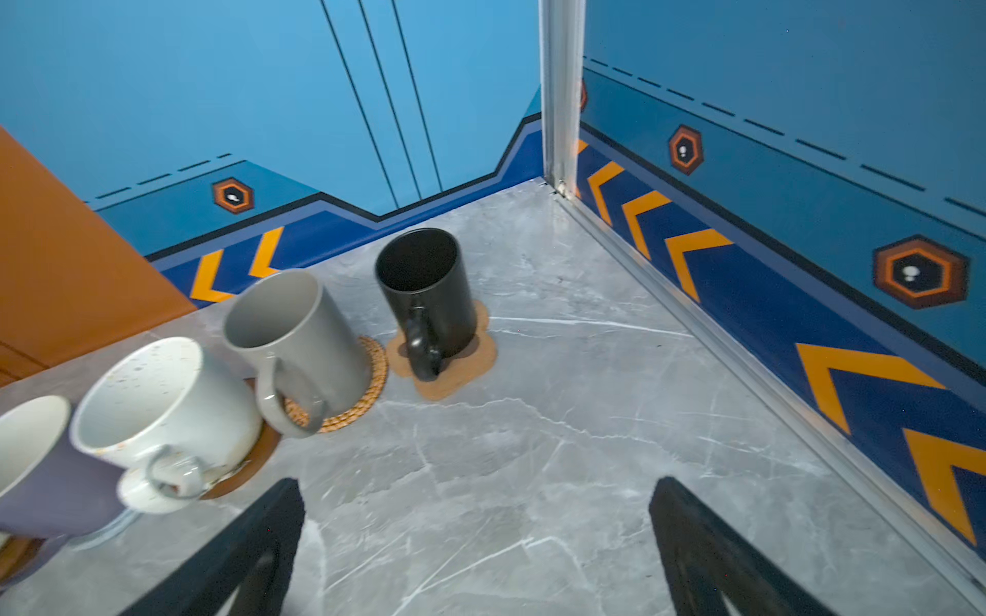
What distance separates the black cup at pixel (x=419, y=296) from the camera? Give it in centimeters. ~29.0 centimeters.
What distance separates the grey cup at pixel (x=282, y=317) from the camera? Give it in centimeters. ~31.6 centimeters.
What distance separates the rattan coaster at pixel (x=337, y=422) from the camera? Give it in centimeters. ~33.4 centimeters.
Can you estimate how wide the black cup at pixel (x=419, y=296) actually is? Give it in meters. ~0.070 meters.
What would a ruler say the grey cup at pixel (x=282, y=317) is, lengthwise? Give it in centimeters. ~12.9 centimeters.
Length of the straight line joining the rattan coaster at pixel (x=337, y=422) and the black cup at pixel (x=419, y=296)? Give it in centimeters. ~14.9 centimeters.
